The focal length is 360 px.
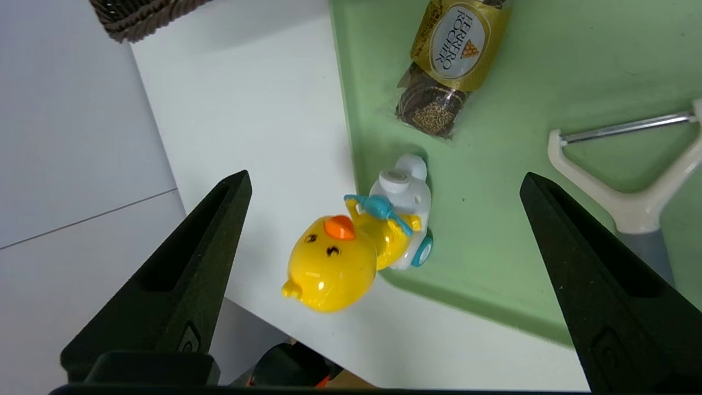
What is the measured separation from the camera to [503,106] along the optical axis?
211 mm

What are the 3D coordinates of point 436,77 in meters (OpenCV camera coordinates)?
(0.045, -0.068, 0.194)

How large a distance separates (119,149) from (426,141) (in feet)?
1.63

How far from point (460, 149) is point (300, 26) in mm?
173

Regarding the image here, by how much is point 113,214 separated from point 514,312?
0.57 meters

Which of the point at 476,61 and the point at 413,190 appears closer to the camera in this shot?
the point at 476,61

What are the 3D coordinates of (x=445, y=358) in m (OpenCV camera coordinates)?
(0.080, 0.137, 0.311)

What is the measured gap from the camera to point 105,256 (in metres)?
0.55

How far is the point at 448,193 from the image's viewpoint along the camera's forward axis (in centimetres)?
25.5

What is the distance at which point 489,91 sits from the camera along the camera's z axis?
214 mm

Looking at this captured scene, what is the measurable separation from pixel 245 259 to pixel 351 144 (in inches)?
11.81

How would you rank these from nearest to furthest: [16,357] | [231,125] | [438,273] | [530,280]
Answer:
[530,280]
[438,273]
[231,125]
[16,357]

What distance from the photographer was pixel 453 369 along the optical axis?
0.31 m

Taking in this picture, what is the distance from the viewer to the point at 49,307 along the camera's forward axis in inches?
20.04

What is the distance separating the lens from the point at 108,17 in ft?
0.98

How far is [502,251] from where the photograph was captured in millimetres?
243

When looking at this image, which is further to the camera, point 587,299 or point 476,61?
point 476,61

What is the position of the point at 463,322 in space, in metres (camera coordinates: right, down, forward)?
(0.088, 0.097, 0.286)

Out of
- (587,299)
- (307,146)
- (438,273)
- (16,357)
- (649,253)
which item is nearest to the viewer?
(587,299)

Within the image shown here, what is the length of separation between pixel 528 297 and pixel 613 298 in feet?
0.59

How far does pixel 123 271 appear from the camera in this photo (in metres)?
0.57

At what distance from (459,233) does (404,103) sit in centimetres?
10.4

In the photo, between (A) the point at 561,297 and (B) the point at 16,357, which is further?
(B) the point at 16,357
